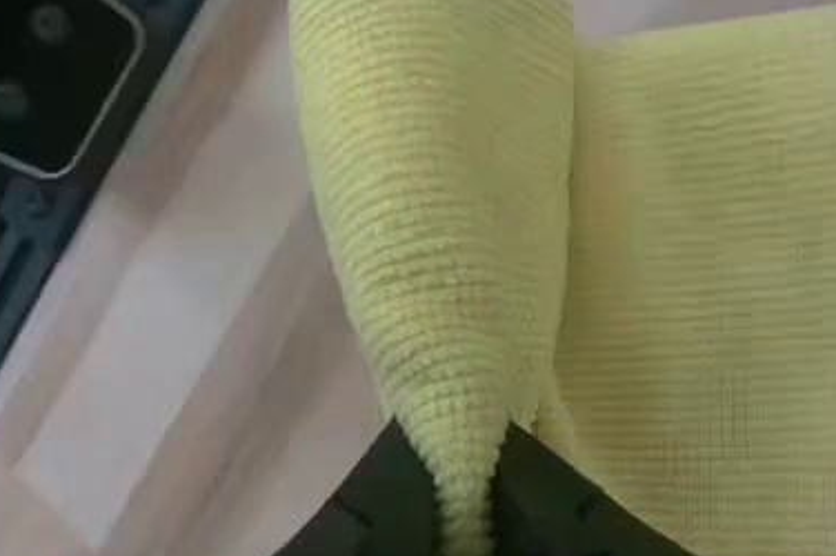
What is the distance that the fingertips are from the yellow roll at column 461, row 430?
Close to 25 mm.
